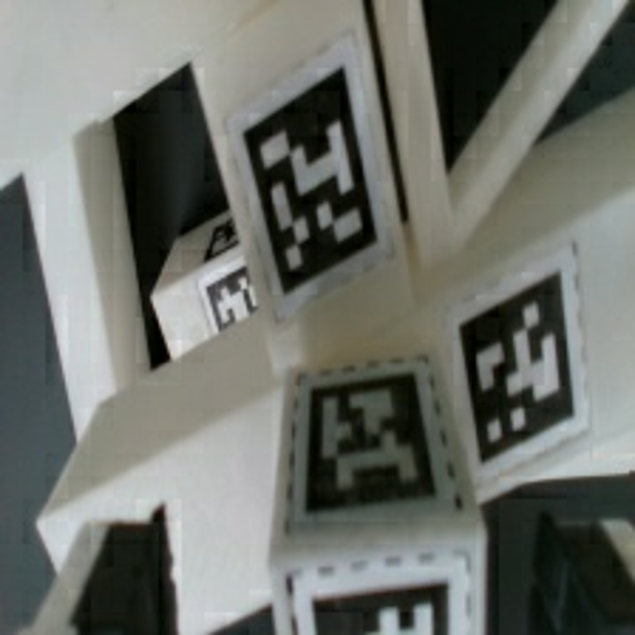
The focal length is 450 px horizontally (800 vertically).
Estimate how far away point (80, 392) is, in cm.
17.7
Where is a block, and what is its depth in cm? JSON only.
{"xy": [381, 528], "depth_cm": 6.3}
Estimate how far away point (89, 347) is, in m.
0.173
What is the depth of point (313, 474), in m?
0.072
